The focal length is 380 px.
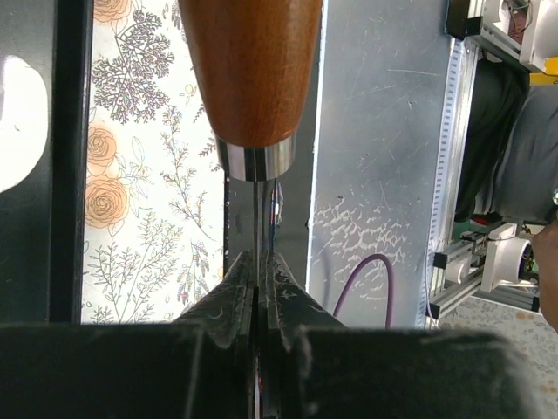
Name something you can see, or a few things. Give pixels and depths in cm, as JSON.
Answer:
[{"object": "brown wooden handle", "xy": [250, 70], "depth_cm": 7.1}]

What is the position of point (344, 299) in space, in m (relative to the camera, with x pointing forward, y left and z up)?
(0.538, -0.094, -0.129)

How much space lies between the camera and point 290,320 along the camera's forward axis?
0.259ft

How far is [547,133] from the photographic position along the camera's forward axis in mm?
891

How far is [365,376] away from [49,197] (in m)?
0.276

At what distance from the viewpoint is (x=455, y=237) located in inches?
32.44

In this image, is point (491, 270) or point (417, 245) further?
point (491, 270)

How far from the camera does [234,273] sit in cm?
11.1

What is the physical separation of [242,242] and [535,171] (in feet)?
2.767

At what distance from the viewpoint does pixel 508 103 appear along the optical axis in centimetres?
92.9

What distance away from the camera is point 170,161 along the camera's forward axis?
313 millimetres

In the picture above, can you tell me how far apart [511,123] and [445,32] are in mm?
457

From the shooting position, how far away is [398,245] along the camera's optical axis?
0.623m

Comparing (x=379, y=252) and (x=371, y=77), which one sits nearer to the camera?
(x=371, y=77)

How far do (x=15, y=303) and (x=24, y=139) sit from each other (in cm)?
11.4

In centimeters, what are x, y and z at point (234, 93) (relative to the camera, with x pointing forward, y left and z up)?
(7.4, 0.9, 2.3)

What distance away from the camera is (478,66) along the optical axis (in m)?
0.804

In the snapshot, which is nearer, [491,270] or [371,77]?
[371,77]
